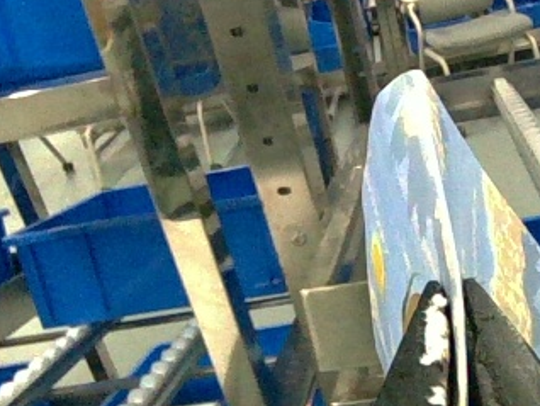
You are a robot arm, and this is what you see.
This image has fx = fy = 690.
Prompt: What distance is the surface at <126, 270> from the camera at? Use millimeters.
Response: Depth: 1189 millimeters.

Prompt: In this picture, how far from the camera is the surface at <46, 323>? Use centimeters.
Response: Estimated at 125.5 centimeters.

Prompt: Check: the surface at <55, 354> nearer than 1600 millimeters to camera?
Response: yes

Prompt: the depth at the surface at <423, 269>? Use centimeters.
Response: Its depth is about 11.1 centimeters.

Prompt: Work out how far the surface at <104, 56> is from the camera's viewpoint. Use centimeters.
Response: Around 55.6 centimeters.

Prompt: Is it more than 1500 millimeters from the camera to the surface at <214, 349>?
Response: no

